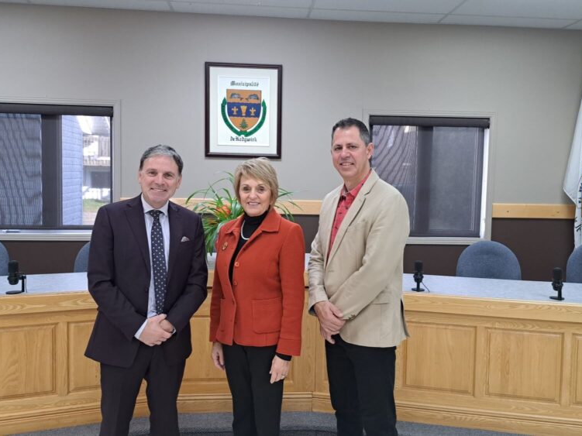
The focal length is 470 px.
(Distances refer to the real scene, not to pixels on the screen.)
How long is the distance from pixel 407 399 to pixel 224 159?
114 inches

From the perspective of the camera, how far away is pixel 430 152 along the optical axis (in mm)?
4951

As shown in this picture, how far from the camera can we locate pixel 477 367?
2.50 m

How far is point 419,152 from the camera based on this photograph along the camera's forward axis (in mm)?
4942

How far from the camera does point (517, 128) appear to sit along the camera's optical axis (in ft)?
16.0

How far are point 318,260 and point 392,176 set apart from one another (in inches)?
122

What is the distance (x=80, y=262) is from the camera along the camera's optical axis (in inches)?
125

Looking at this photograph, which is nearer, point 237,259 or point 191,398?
point 237,259

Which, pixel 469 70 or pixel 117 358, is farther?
pixel 469 70

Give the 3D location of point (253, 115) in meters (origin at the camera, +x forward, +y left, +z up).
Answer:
(4.63, 0.38, 1.01)

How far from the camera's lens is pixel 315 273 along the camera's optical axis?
6.51ft

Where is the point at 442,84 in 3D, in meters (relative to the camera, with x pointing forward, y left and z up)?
(4.76, -1.54, 1.36)

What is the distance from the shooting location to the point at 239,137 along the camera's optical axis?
463 cm

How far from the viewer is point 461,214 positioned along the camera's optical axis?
5015 mm

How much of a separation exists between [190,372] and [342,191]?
1.43 m

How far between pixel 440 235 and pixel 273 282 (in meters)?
3.65

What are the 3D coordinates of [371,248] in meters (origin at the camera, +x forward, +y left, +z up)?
(1.77, -0.30, -0.11)

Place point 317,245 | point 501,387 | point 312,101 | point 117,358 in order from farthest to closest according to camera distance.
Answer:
point 312,101, point 501,387, point 317,245, point 117,358

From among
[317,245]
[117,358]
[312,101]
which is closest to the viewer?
[117,358]

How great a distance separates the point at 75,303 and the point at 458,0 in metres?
3.86

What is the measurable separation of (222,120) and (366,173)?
2963 mm

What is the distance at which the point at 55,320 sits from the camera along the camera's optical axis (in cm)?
239

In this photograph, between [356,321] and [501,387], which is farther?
[501,387]
